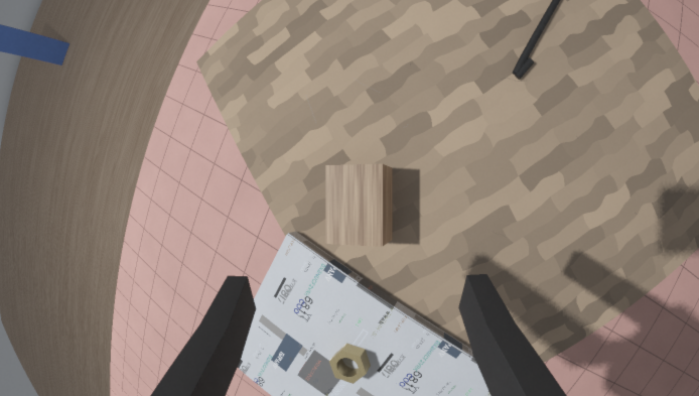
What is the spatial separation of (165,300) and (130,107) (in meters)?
1.415

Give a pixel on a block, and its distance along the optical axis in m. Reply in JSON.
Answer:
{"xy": [359, 205], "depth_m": 0.212}

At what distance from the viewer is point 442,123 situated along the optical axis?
225mm

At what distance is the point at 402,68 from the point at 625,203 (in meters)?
0.196

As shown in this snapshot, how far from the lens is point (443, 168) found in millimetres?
226

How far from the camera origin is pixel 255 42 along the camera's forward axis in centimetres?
27.5

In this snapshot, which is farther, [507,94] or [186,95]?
[186,95]

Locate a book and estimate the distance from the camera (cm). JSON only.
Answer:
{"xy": [402, 348], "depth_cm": 22.2}

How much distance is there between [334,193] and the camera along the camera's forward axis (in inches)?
8.56

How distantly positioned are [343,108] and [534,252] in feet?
0.580

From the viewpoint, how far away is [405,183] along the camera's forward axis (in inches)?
9.23

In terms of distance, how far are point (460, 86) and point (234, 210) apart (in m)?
0.213

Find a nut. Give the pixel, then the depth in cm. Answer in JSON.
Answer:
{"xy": [345, 370], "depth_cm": 23.0}

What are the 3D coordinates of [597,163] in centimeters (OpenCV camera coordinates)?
(17.7, -2.6, 18.9)

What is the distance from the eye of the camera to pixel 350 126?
247mm

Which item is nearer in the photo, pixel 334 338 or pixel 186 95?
pixel 334 338

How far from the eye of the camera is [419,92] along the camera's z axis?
23.0cm

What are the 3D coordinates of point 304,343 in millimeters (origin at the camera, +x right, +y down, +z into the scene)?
(-36, 116, 247)

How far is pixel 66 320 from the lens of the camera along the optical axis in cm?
166.0
